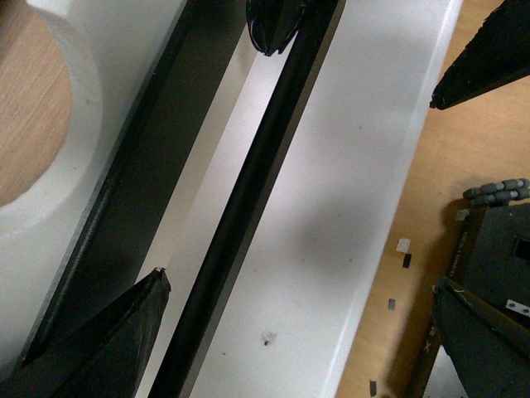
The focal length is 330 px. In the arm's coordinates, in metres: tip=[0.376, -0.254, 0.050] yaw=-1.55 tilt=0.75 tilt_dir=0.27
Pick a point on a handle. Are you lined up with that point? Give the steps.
Handle: pixel (240, 208)
Spot straight below the gripper: (317, 272)
Offset right in the picture ~ -0.013 m
Offset up in the picture ~ 0.017 m
Picture right, in the arm's axes = (cos(yaw), sin(yaw)) = (cos(-1.55), sin(-1.55)) = (0.021, -1.000)
Picture up, in the arm's axes = (-sin(yaw), cos(yaw)) = (1.000, 0.021)
Move = offset right * picture right + offset up * picture up = -0.013 * (0.021, -1.000) + 0.017 * (1.000, 0.021) = (0.017, 0.013) m
Target = tip + move = (0.376, -0.254) + (0.017, 0.013) = (0.393, -0.241) m
Distance to move = sqrt(0.017**2 + 0.013**2) = 0.021 m
Lined up (within 0.02 m)? 0.021 >= 0.02, so no
